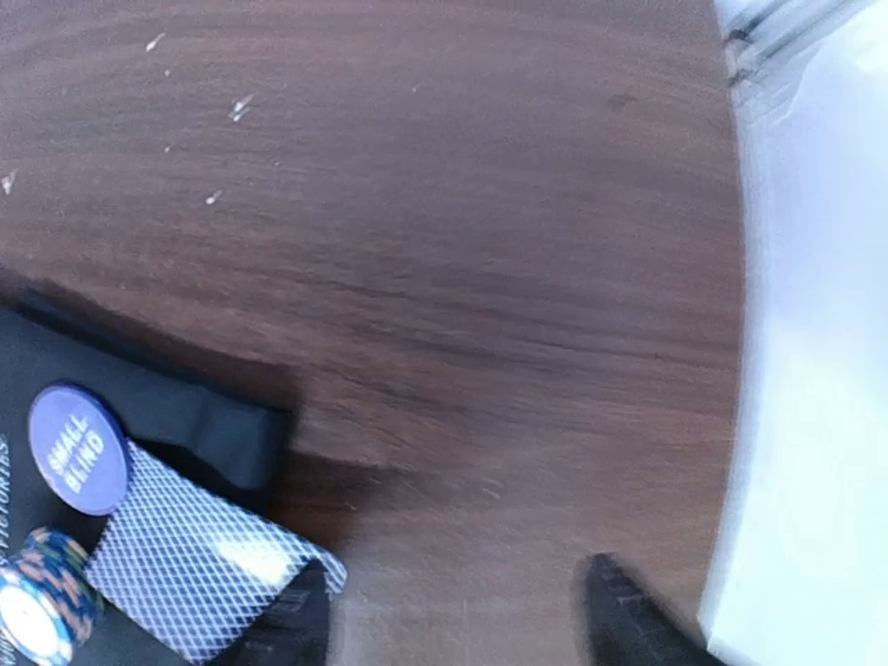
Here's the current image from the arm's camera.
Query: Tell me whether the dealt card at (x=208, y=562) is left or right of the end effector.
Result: Left, judging by the image.
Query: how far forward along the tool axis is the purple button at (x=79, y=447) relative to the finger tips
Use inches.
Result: Around 1.4 inches to go.
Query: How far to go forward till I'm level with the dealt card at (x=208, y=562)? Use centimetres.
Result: 2.0 centimetres more.
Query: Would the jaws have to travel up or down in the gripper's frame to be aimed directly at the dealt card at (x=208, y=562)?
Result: You'd move down.
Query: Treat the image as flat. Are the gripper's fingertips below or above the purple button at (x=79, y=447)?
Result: In the image, the gripper's fingertips are below the purple button at (x=79, y=447).
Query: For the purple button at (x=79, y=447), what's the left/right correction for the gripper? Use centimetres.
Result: Probably 12.9 centimetres to the left.
